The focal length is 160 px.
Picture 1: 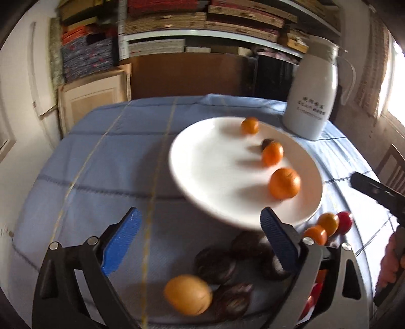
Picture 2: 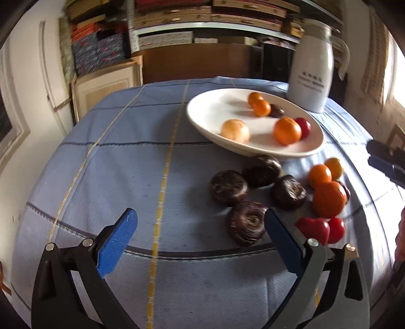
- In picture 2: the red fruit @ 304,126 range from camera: 220 mm.
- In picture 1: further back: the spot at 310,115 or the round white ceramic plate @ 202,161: The spot at 310,115.
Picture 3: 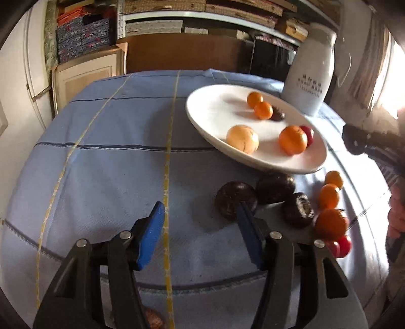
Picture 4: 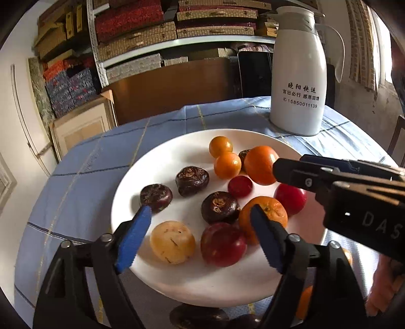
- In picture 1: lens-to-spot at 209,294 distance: 105 mm.
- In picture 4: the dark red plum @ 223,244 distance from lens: 106 mm.
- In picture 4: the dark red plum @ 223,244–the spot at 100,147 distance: 409 mm.
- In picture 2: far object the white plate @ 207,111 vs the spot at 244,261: The white plate @ 207,111.
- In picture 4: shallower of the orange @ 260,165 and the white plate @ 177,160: The orange.
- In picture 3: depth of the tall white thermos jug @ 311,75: 289 mm.
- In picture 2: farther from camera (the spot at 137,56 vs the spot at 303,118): The spot at 137,56.
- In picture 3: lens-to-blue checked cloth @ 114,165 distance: 177 mm.
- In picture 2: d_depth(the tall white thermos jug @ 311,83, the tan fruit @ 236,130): 106 mm.
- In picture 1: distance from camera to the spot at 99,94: 836 mm.
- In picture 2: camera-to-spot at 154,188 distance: 184 mm.
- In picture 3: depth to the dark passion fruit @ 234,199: 142 mm.
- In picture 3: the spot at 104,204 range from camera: 142 mm.
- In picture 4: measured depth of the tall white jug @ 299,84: 230 mm.
